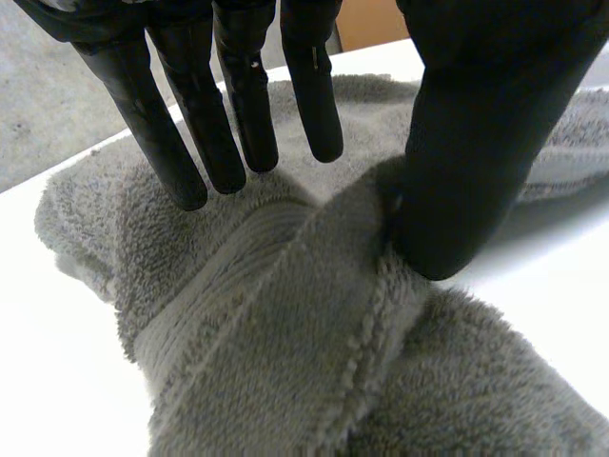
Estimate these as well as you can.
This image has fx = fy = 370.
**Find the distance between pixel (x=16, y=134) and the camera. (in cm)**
The camera is 60.3 cm from pixel (x=16, y=134).

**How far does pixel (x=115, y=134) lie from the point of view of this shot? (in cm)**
Pixel (x=115, y=134) sits about 72.3 cm away.

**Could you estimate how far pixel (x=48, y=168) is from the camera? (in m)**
It's about 0.641 m away.

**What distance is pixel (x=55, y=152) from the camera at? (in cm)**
It's roughly 64.9 cm from the lens.

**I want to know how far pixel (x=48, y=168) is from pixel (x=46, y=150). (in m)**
The distance is about 0.029 m.

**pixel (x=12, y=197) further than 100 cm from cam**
no

